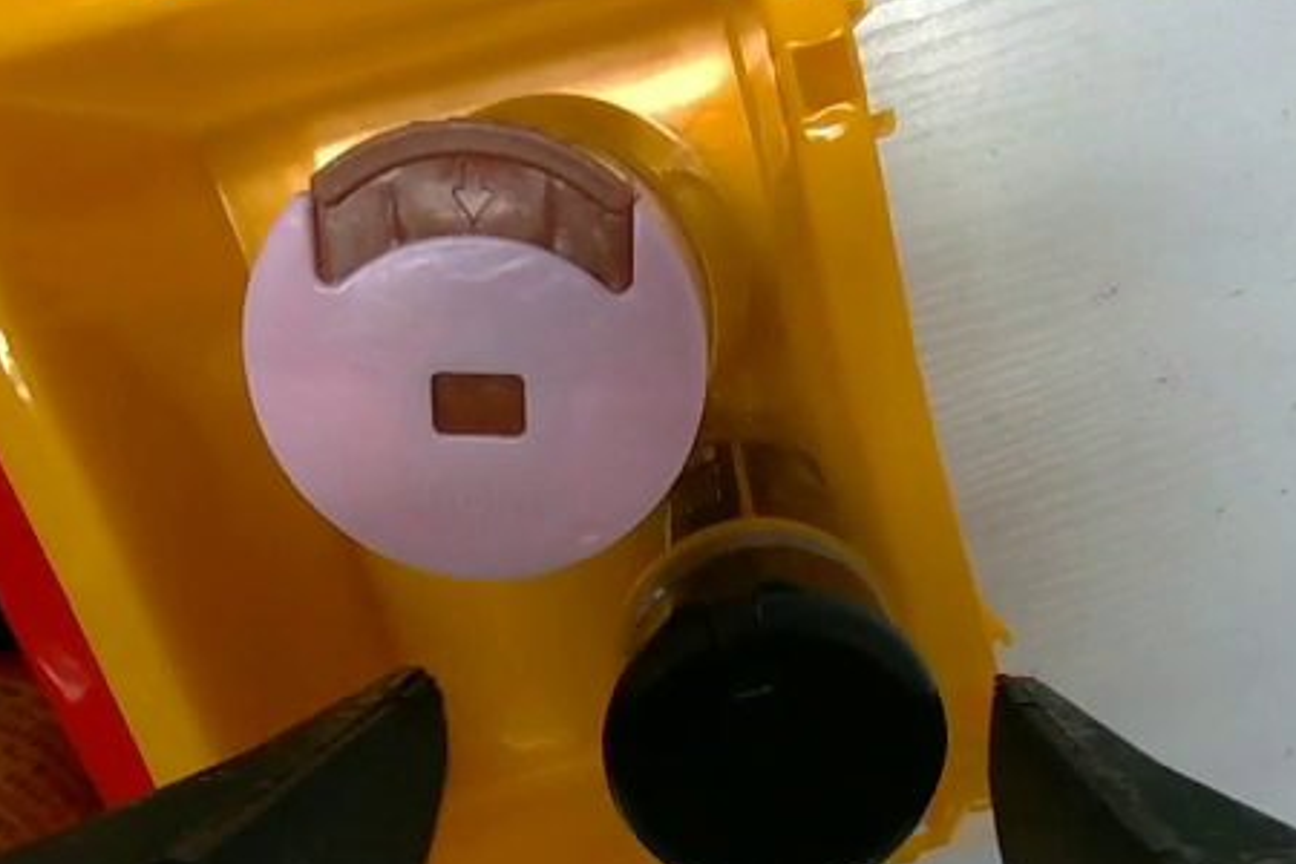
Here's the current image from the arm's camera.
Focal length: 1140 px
Input: Would you say the pink shaker is wider than 0.018 m? Write 1 for yes and 0 for no.
Output: 1
